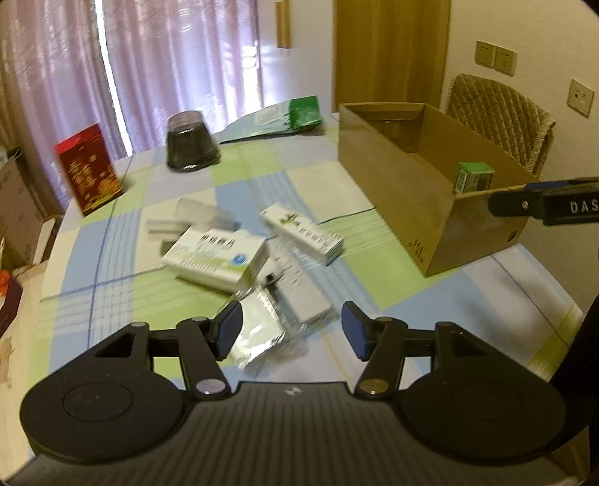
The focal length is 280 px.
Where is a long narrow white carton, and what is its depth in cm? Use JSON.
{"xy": [301, 232], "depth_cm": 37.6}
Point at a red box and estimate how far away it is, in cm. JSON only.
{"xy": [88, 170], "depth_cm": 42.4}
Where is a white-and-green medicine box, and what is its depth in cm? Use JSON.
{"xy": [215, 258], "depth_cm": 31.5}
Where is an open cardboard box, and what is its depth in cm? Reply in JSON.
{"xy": [393, 180], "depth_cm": 36.8}
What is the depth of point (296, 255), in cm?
38.1
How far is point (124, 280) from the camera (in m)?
0.349
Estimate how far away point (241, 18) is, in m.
1.094
